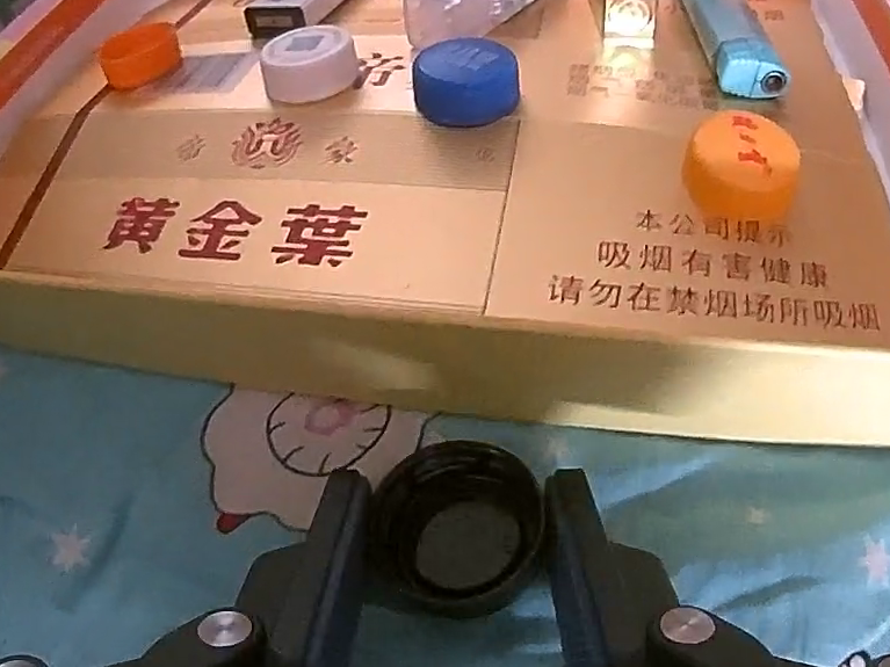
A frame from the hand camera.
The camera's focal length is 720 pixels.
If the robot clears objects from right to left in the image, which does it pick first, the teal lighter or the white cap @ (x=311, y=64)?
the teal lighter
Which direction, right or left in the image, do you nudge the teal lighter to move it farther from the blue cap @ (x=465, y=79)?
right
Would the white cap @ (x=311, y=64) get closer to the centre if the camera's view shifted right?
no
